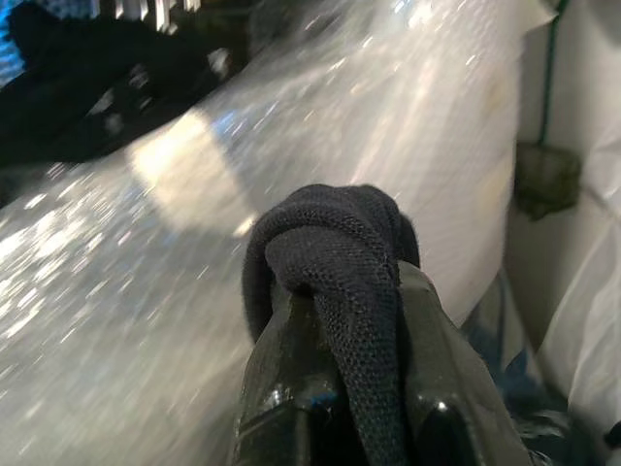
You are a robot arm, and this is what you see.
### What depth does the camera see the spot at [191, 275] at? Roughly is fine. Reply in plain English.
Maybe 16 cm.

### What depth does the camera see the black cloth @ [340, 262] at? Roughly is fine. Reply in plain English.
Maybe 6 cm.

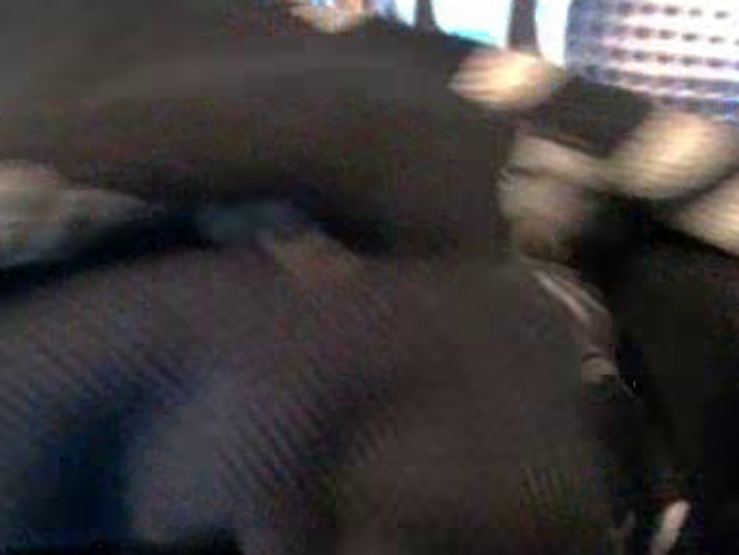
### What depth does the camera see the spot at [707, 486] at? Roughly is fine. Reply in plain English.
Maybe 7 cm.

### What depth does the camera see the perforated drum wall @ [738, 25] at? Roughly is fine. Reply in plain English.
Maybe 45 cm.

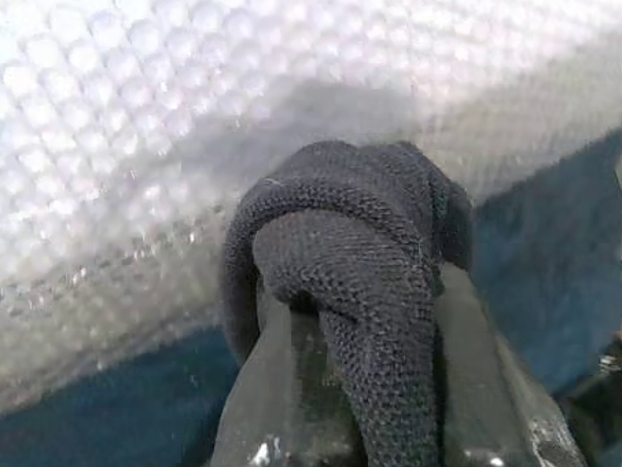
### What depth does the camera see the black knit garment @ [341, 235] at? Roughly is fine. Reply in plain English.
Maybe 7 cm.

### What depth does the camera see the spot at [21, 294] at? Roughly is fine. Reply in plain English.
Maybe 19 cm.

